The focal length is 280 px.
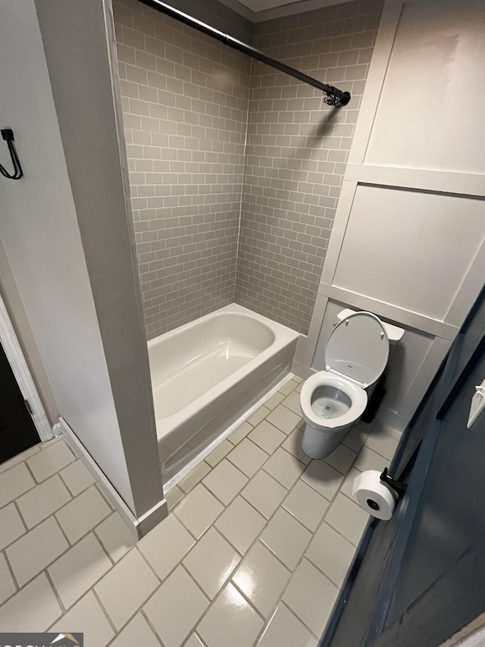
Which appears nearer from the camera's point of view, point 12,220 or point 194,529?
point 12,220

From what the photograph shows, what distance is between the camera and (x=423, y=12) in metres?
1.25

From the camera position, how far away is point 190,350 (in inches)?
97.6

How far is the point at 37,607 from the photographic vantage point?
1.14 m

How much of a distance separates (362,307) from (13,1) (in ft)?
6.26

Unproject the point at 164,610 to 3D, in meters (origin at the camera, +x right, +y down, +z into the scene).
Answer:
(-0.32, 1.16, 1.16)

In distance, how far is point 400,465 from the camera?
130 cm

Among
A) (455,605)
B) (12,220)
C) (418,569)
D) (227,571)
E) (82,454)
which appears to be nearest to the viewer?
(455,605)

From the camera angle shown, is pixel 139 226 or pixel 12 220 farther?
pixel 139 226

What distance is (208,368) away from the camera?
2.45 m

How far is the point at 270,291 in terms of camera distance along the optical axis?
2.43 meters

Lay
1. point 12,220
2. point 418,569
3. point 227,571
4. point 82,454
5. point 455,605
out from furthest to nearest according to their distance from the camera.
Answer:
point 82,454 > point 227,571 > point 12,220 > point 418,569 > point 455,605

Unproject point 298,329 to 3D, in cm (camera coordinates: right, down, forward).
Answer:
(47, 5, 236)

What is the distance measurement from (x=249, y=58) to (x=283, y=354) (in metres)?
2.10

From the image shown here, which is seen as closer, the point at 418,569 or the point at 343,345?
the point at 418,569

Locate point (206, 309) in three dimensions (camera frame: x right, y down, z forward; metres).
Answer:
(-0.33, -0.13, 2.54)

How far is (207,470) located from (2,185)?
166 centimetres

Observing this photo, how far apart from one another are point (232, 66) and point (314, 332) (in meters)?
1.91

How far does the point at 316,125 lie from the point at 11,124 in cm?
163

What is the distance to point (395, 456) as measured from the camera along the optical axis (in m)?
1.59

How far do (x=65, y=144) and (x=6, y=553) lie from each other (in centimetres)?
172

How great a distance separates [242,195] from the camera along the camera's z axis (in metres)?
2.30

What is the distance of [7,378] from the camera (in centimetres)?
149
